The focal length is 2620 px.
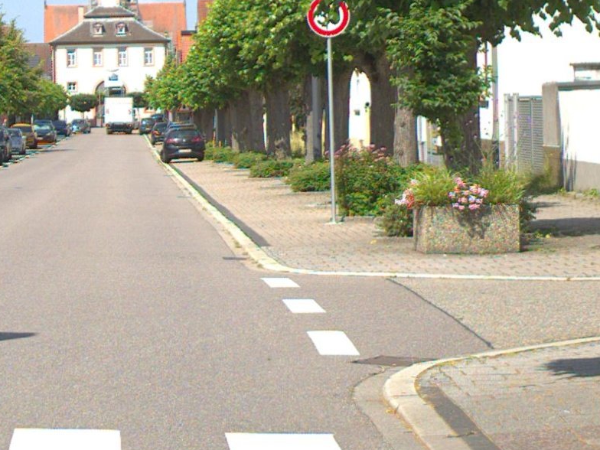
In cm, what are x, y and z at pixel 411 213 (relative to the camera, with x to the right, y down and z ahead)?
(131, -14, 3102)

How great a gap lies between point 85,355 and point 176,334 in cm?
170

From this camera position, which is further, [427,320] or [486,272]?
[486,272]

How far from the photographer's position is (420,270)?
26100 mm

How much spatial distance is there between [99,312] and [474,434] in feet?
24.4

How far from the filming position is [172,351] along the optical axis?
16.9m

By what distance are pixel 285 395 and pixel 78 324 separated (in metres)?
4.68

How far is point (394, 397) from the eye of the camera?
14.7 meters

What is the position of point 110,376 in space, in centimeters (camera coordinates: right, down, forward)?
(-110, 88, 1530)

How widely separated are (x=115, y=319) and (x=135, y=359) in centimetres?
281

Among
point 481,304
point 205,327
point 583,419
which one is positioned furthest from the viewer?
point 481,304

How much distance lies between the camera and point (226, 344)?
17597 millimetres

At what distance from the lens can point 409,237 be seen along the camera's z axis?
30.8 meters

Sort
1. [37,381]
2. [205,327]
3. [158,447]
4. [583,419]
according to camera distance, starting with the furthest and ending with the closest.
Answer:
[205,327] > [37,381] > [583,419] > [158,447]

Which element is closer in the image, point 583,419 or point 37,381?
point 583,419

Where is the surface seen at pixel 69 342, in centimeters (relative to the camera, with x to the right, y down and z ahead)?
(-154, 78, 1749)

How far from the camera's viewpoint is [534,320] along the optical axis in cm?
1912

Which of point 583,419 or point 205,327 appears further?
point 205,327

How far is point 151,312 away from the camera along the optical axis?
19950 millimetres

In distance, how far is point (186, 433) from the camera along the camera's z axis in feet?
41.7

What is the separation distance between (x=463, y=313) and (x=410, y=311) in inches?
16.0

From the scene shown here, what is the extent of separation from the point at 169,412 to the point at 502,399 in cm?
184

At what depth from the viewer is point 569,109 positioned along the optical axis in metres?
46.1
